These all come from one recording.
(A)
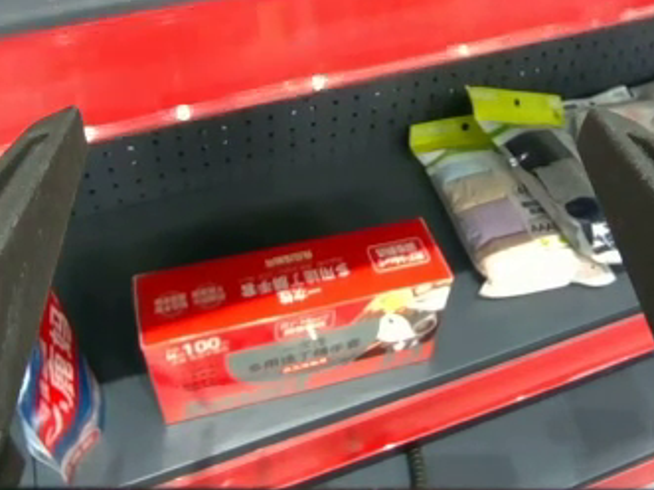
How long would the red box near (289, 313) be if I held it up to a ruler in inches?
~9.3 inches
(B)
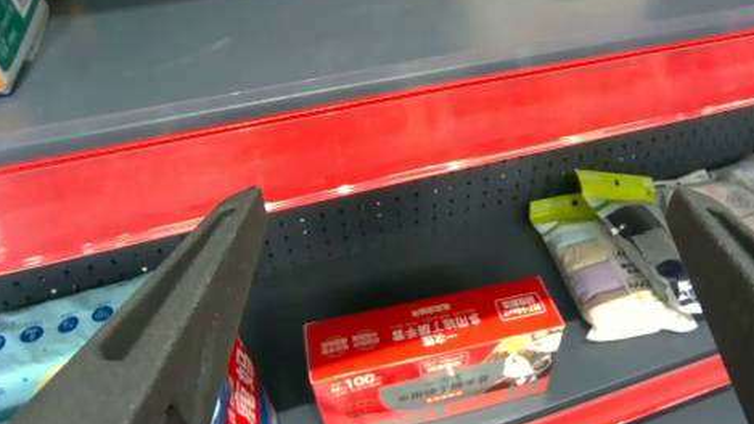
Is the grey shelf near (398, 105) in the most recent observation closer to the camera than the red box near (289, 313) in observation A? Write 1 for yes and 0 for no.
1
